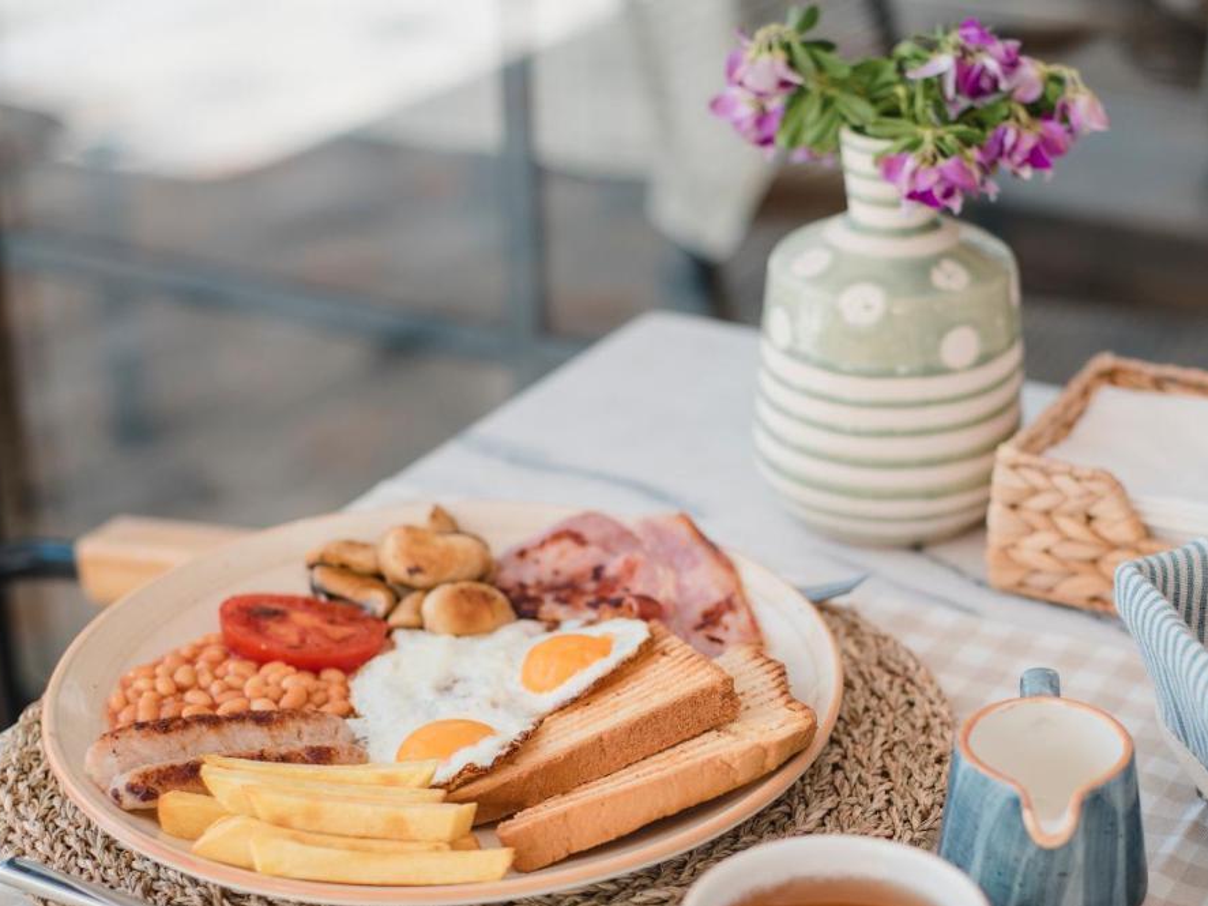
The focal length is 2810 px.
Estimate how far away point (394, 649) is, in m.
1.073
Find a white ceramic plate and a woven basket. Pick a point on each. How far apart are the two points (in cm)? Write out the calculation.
White ceramic plate: pixel (285, 571), depth ≈ 113.9 cm
Woven basket: pixel (1097, 510), depth ≈ 113.8 cm
Gap in the image plane ≈ 32.9 cm
Depth gap = 113.9 - 113.8 = 0.1 cm
Straight-line distance = sqrt(gap in the image plane^2 + depth gap^2) = sqrt(32.9^2 + 0.1^2) = 32.9 cm
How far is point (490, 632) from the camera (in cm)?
108.5
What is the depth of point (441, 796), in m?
0.955
